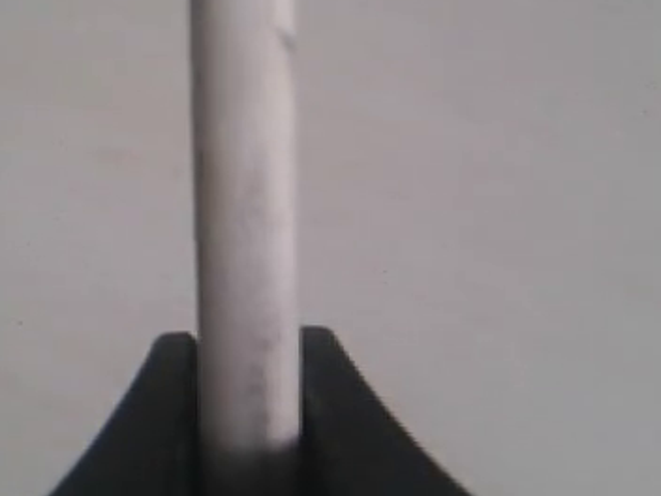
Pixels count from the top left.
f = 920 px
What's the z-distance of pixel (507,350) from the camera? 25.1 centimetres.
Checking: how far is pixel (474,275) from pixel (618,399)? 4.6 centimetres.
What distance is pixel (451,233) from the camera at? 26.9 centimetres.
Which sits closer to the camera, pixel (618,399) or pixel (248,314), in this frame? Pixel (248,314).
What's the camera's distance to the paint brush located at (246,68)? 8.0 centimetres.
